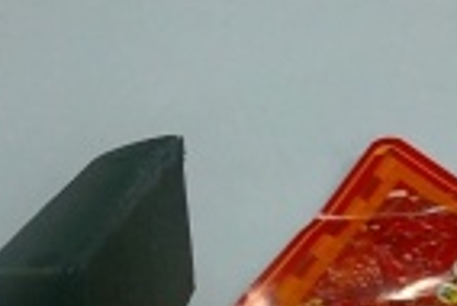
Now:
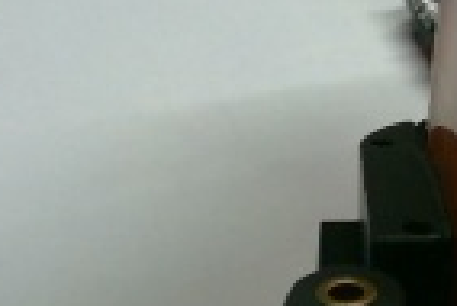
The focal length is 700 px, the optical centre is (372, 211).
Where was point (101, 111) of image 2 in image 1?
[223, 177]
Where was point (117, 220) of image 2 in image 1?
[246, 279]
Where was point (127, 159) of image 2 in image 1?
[250, 219]
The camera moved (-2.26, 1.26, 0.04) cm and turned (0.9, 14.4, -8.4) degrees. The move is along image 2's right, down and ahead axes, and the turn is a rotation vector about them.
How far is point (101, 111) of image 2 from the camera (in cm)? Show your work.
Match in image 1: (223, 177)
Lens distortion: small
Without the rotation = (223, 177) rotated by (-0.9, -14.4, 8.4) degrees = (32, 148)
Disparity in x = 32 - 101 = -69 px
Pixels from centre = 32 - 372 = -340 px
Depth = (focal length * move right - pixels from centre * move ahead) / disparity = (700 * (-2.26) - (-340) * 0.04) / (-69) = (-1582 - (-13.6)) / (-69) = -1568.4 / (-69) = 22.7 cm
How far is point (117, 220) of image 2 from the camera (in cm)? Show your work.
Match in image 1: (246, 279)
Lens distortion: small
Without the rotation = (246, 279) rotated by (-0.9, -14.4, 8.4) degrees = (41, 262)
Disparity in x = 41 - 117 = -76 px
Pixels from centre = 41 - 372 = -331 px
Depth = (focal length * move right - pixels from centre * move ahead) / disparity = (700 * (-2.26) - (-331) * 0.04) / (-76) = (-1582 - (-13.24)) / (-76) = -1568.76 / (-76) = 20.6 cm
